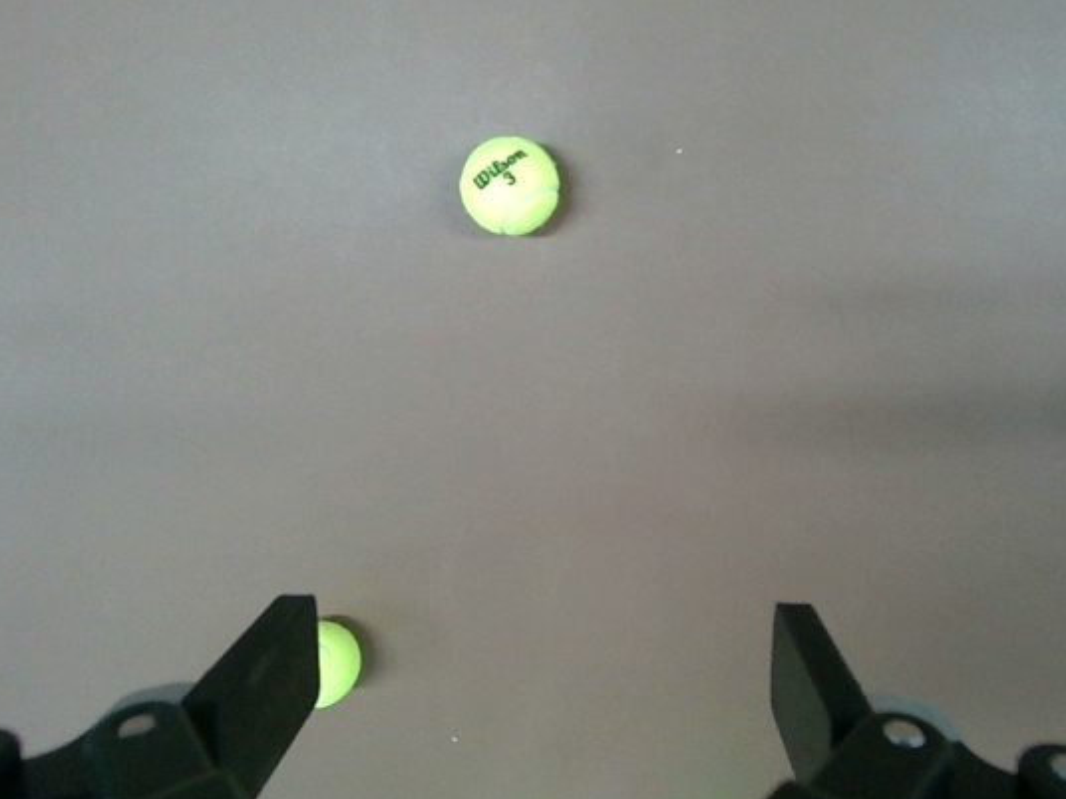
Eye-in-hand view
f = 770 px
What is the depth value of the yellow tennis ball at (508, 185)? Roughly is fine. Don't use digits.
Fifty-two centimetres.

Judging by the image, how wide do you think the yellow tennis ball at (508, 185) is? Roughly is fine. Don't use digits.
Seven centimetres.

